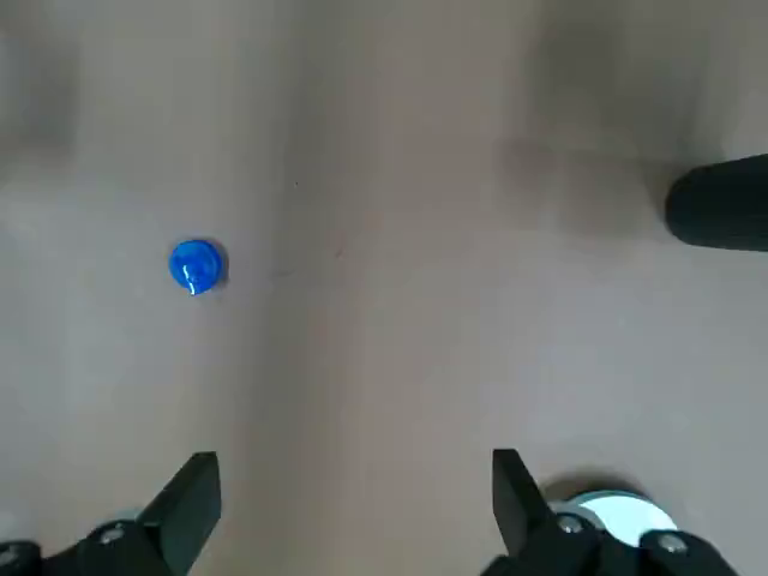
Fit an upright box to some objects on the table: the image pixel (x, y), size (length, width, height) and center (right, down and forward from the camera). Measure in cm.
1. blue plastic cap: [197, 265]; [6.1, 5.3, 4.1]; [-22.4, -2.9, 56.3] cm

